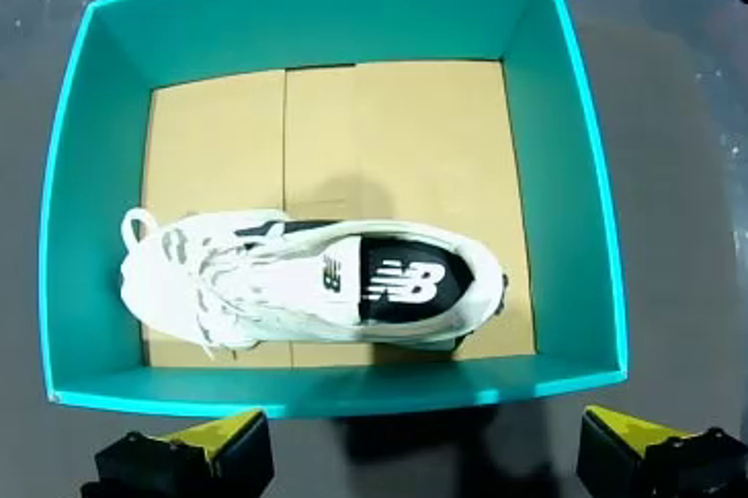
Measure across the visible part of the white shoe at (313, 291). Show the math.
Real span ≈ 7.6 cm
Opposite edges: (313, 222), (313, 343)
Apparent span = 343 − 222 = 121 px
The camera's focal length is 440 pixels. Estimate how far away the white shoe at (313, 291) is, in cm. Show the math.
Distance from the camera = focal length × real span / apparent span = 440 × 7.6 / 121 = 27.6 cm
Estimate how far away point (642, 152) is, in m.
0.417
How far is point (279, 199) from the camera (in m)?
0.358
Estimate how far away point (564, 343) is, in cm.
31.3
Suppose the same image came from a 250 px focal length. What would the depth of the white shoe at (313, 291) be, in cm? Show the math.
Distance from the camera = focal length × real span / apparent span = 250 × 7.6 / 121 = 15.7 cm
